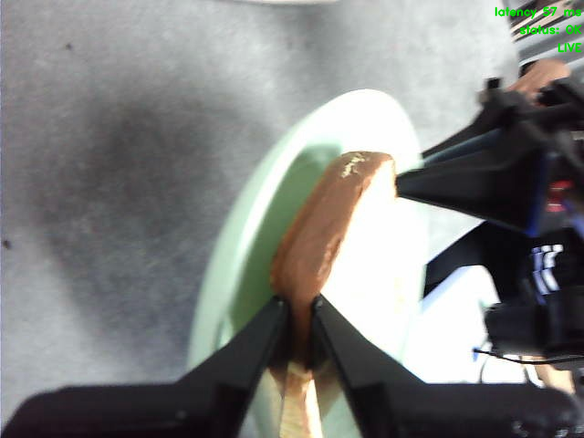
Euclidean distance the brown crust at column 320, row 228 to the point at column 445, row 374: 399 millimetres
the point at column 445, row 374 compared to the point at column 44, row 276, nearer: The point at column 44, row 276
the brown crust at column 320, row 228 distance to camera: 128 millimetres
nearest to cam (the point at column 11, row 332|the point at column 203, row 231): The point at column 11, row 332
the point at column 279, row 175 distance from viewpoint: 153 millimetres
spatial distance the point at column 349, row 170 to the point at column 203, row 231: 162 millimetres
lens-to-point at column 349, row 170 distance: 151 millimetres
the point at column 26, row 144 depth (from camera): 227 millimetres
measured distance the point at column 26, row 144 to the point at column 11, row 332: 100 millimetres
